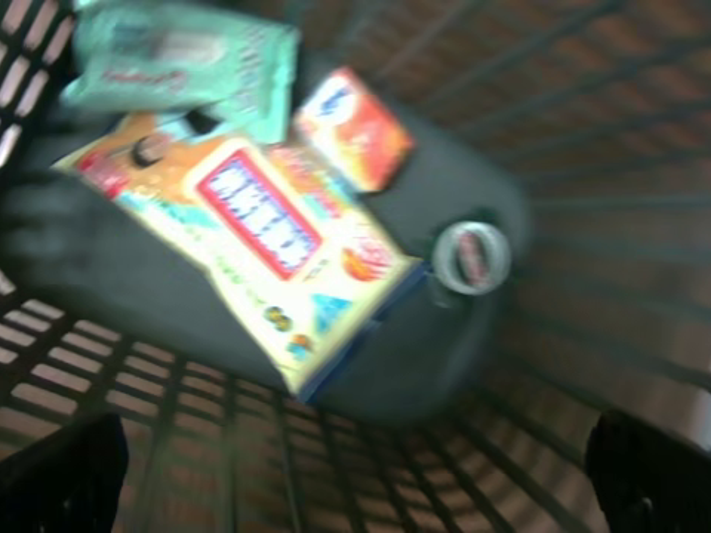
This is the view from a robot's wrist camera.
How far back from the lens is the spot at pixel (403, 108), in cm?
~35.3 centimeters.
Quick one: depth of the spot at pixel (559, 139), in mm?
~298 millimeters.
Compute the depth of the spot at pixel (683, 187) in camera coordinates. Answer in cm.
~27.1 centimeters.
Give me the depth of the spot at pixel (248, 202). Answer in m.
~0.306 meters.
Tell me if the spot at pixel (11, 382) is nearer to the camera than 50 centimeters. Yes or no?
Yes.
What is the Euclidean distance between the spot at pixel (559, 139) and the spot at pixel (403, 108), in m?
~0.113 meters.
